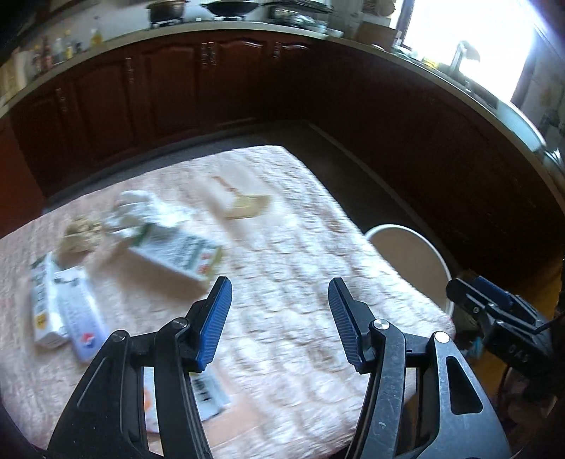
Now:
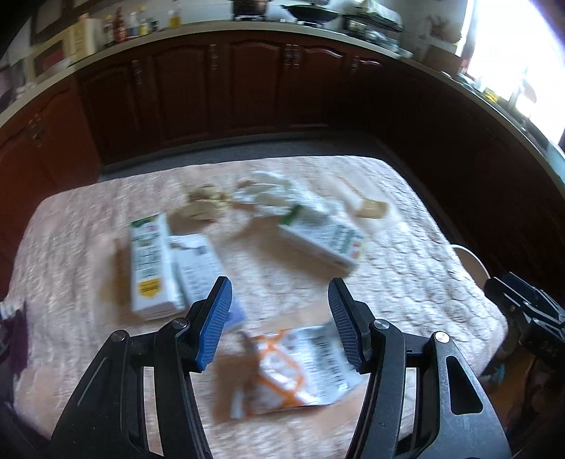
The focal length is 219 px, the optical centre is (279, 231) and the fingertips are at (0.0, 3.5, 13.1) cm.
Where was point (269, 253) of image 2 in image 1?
[131, 277]
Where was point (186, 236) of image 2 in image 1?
[67, 270]
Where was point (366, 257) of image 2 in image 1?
[231, 267]
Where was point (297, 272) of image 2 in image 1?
[154, 294]
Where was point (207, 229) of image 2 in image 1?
[85, 260]
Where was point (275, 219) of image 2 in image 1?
[129, 241]
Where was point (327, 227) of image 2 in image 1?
[175, 242]
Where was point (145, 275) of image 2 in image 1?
[38, 310]
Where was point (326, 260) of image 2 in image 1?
[178, 277]
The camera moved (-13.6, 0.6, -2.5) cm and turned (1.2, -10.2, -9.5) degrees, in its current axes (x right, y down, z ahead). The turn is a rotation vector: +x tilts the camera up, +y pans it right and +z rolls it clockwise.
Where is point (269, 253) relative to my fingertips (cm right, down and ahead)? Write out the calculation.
Match in image 1: (131, 277)
Lens distortion: too large to triangulate
Depth by eye ≈ 27.0 cm
Right of the camera = (x - centre x) × depth / focal length = (269 - 279) × 27.0 / 219 = -1.2 cm
Down from the camera = (y - centre y) × depth / focal length = (253 - 231) × 27.0 / 219 = 2.7 cm
Offset = (right, down, depth) - fingertips = (-1.2, 2.7, 27.0) - (0.0, 3.5, 13.1) = (-1.2, -0.8, 13.9) cm
Is that point where the fingertips would close? no
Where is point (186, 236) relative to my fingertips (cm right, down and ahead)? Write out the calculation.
Match in image 1: (67, 270)
Lens distortion: too large to triangulate
Depth by eye ≈ 24.9 cm
Right of the camera ≈ -11.4 cm
Down from the camera ≈ 0.6 cm
Offset = (right, down, depth) - fingertips = (-11.4, 0.6, 24.9) - (0.0, 3.5, 13.1) = (-11.4, -2.9, 11.8) cm
Is that point where the fingertips would close? no
